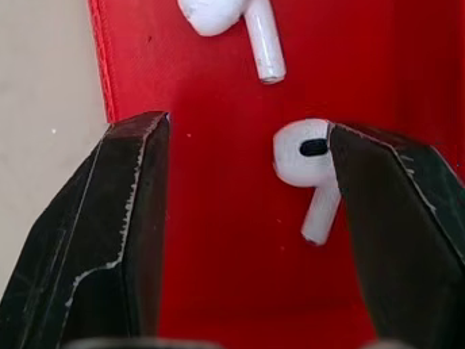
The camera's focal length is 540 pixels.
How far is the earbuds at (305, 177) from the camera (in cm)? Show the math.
Physical span ≈ 3.1 cm
Endpoints: (297, 120), (316, 243)
Span in pixels = √((316 − 297)² + (243 − 120)²) = 124 px
Depth = focal length × physical span / span in pixels = 540 × 3.1 / 124 = 13.5 cm
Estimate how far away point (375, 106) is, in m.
0.14
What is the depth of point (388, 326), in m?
0.08
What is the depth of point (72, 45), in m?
0.13
